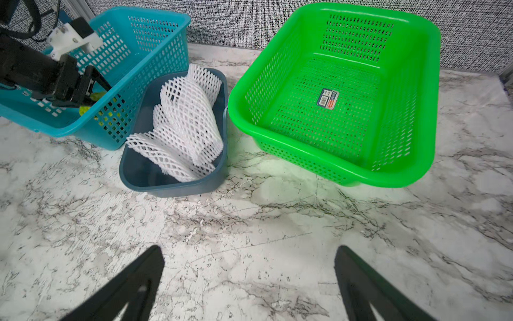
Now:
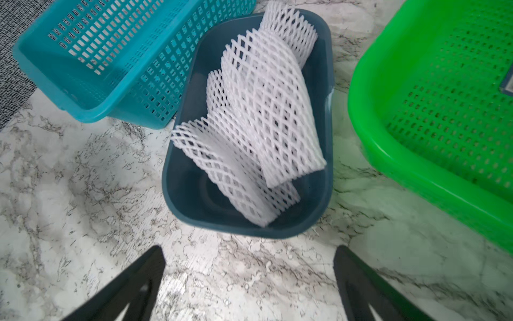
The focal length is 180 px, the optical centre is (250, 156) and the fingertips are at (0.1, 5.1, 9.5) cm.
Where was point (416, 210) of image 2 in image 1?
[286, 168]
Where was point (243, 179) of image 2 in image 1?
[178, 160]
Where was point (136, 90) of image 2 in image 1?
[99, 116]
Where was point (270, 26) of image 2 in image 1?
[191, 77]
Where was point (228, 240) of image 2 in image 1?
[172, 214]
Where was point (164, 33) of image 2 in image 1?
[122, 80]
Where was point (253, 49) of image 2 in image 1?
[177, 86]
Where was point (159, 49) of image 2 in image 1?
[119, 88]
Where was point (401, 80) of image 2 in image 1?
[272, 103]
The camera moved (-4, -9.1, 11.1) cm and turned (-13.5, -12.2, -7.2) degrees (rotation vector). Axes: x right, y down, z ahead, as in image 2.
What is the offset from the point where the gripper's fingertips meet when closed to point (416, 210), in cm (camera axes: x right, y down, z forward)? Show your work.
Match in image 1: (286, 168)
Lens distortion: small
Corrected for the turn = (286, 168) rotated by (13.5, 12.2, 7.2) degrees = (330, 132)
Disparity in x = 330 - 416 = -86 px
Pixels from centre = 330 - 250 = 80 px
Depth = (focal length · move right - pixels from centre · move ahead) / disparity = (180 · (-4) - 80 · 11.1) / (-86) = (-720 - 888) / (-86) = -1608 / (-86) = 18.7 cm
Right of the camera ≈ 17.4 cm
Down from the camera ≈ 5.3 cm
From the fingertips = (right, down, depth) - fingertips = (17.4, 5.3, 18.7) - (0.1, 5.1, 9.5) = (17.3, 0.2, 9.2) cm
Between the fingers? no
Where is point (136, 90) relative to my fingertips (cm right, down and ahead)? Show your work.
Match in image 1: (99, 116)
Lens distortion: small
Corrected for the turn = (99, 116) rotated by (13.5, 12.2, 7.2) degrees = (153, 61)
Disparity in y = 61 - 90 = -29 px
Pixels from centre = 61 - 156 = -95 px
Depth = (focal length · move down - pixels from centre · move ahead) / disparity = (180 · (-9.1) - (-95) · 11.1) / (-29) = (-1638 - (-1054.5)) / (-29) = -583.5 / (-29) = 20.1 cm
Right of the camera ≈ -12.7 cm
Down from the camera ≈ -6.8 cm
From the fingertips = (right, down, depth) - fingertips = (-12.7, -6.8, 20.1) - (0.1, 5.1, 9.5) = (-12.8, -11.9, 10.6) cm
Between the fingers? no
